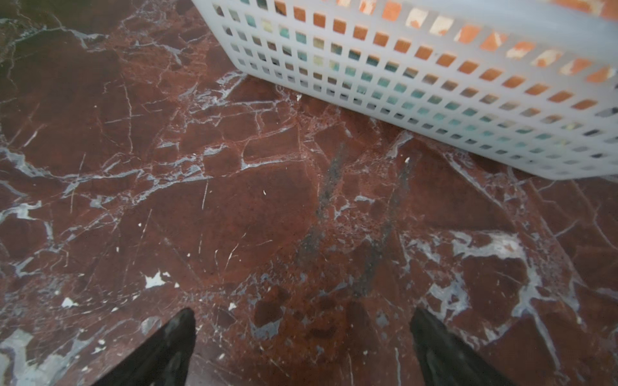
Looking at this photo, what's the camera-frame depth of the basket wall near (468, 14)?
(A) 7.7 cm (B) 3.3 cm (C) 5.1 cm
A
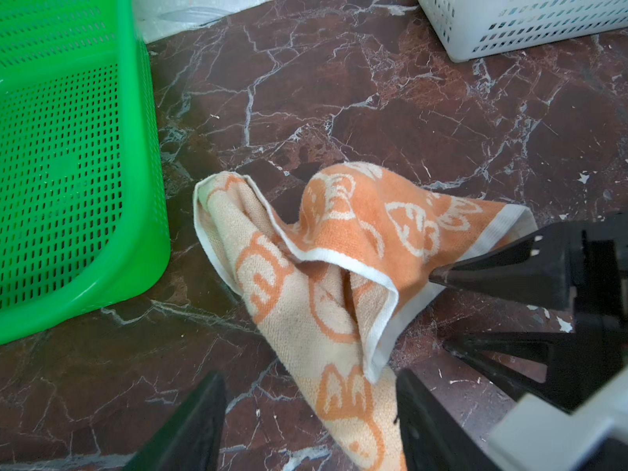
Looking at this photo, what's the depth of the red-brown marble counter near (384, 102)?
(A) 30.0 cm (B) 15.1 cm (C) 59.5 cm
A
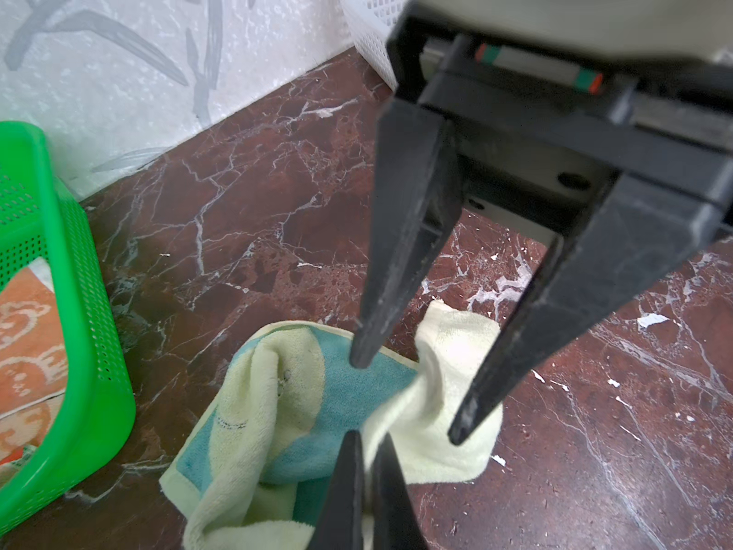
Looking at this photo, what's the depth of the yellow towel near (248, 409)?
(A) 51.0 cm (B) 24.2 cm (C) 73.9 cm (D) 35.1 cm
B
